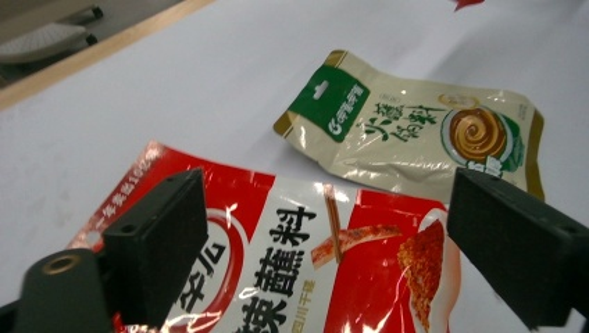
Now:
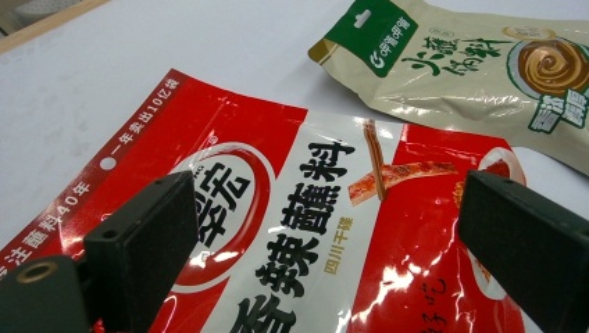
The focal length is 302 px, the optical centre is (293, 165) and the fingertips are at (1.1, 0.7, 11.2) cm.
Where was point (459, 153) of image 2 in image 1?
[404, 214]
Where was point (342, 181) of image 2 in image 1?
[305, 245]
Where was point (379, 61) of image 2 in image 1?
[336, 128]
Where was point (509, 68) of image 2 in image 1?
[442, 136]
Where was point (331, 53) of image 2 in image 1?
[293, 124]
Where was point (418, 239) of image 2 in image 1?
[369, 299]
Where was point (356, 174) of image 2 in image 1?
[317, 239]
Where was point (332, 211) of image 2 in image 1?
[298, 274]
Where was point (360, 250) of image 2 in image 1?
[321, 311]
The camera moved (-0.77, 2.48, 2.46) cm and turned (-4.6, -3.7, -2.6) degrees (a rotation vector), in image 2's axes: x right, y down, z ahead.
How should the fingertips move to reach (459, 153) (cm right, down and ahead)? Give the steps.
In image 1: (404, 214)
Lens distortion: small
Corrected for the turn = (404, 214) rotated by (4.6, 3.7, 2.6) degrees = (424, 196)
Disparity in y = 196 − 153 = 43 px
Pixels from centre = 196 − 165 = 31 px
Depth = (focal length × move down − pixels from centre × move ahead) ÷ disparity = (302 × 2.48 − 31 × 2.46) ÷ 43 = (748.96 − 76.26) ÷ 43 = 672.7 ÷ 43 = 15.6 cm
Right of the camera = (x − centre x) × depth ÷ focal length = (459 − 293) × 15.6 ÷ 302 = 8.6 cm
Down from the camera = (y − centre y) × depth ÷ focal length = (153 − 165) × 15.6 ÷ 302 = -0.6 cm
Offset = (right, down, depth) − fingertips = (8.6, -0.6, 15.6) − (1.1, 0.7, 11.2) = (7.5, -1.3, 4.4) cm
If I closed now, would that point be between the fingertips? no
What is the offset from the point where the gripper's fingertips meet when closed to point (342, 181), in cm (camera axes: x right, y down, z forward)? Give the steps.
In image 1: (305, 245)
Lens distortion: small
Corrected for the turn = (305, 245) rotated by (4.6, 3.7, 2.6) degrees = (321, 221)
Disparity in y = 221 − 181 = 40 px
Pixels from centre = 221 − 165 = 56 px
Depth = (focal length × move down − pixels from centre × move ahead) ÷ disparity = (302 × 2.48 − 56 × 2.46) ÷ 40 = (748.96 − 137.76) ÷ 40 = 611.2 ÷ 40 = 15.3 cm
Right of the camera = (x − centre x) × depth ÷ focal length = (342 − 293) × 15.3 ÷ 302 = 2.5 cm
Down from the camera = (y − centre y) × depth ÷ focal length = (181 − 165) × 15.3 ÷ 302 = 0.8 cm
Offset = (right, down, depth) − fingertips = (2.5, 0.8, 15.3) − (1.1, 0.7, 11.2) = (1.4, 0.1, 4.1) cm
If I closed now, would that point be between the fingertips? no
